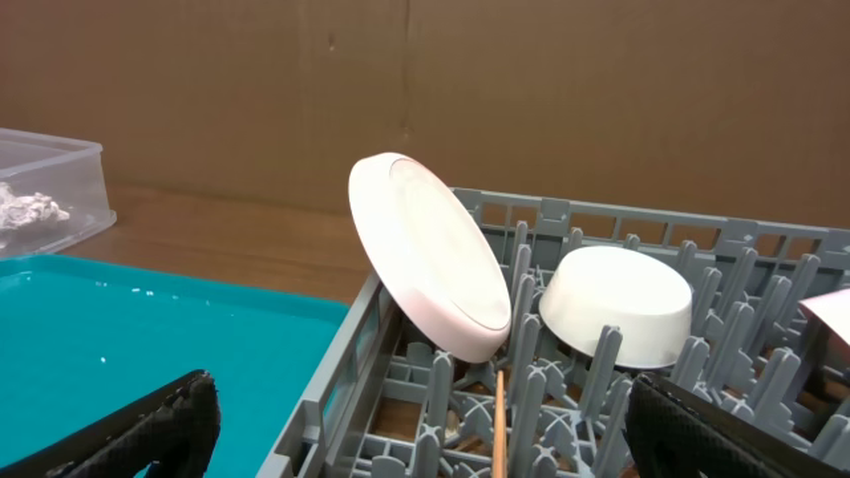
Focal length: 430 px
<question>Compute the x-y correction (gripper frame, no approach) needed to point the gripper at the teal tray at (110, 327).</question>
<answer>11.2 inches left, then 6.5 inches down.</answer>
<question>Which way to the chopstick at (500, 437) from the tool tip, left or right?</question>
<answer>Right.</answer>
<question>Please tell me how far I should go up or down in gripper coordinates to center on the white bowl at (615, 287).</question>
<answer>3.6 inches down.</answer>
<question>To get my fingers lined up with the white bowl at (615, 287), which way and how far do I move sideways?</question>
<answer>5.5 inches right.</answer>
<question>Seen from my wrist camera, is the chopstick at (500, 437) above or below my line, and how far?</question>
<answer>6.0 inches down.</answer>
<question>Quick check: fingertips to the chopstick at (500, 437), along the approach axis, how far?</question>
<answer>Roughly 4.7 inches.</answer>
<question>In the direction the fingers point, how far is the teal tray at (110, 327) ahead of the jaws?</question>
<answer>Roughly 9.6 inches.</answer>
